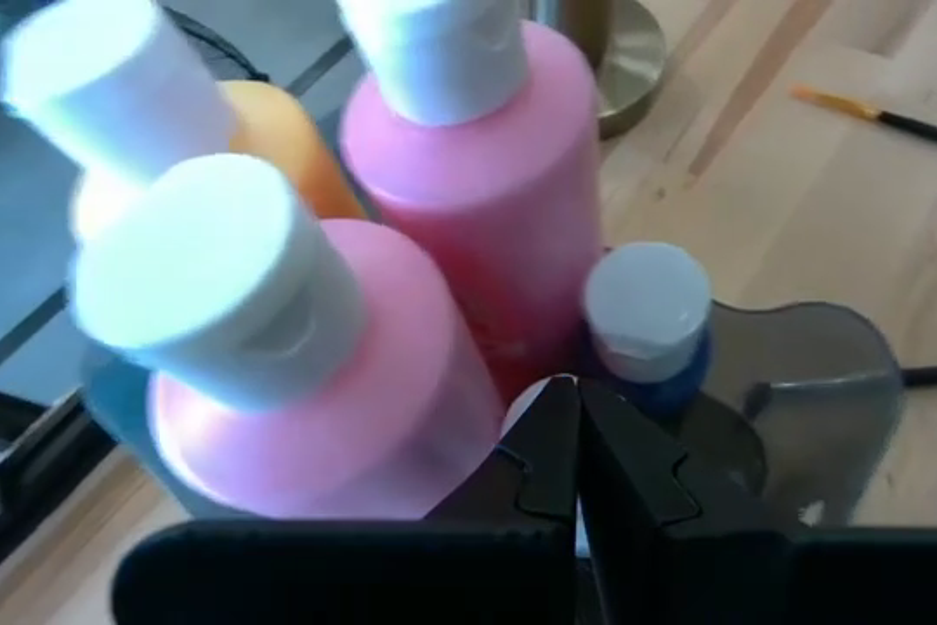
In camera coordinates, the pink bottle at (325, 410) has a depth of 80 millimeters.
The white cap at (217, 294) measures 32 millimeters across.
The camera is separated from the white cap at (217, 294) by 63 millimeters.
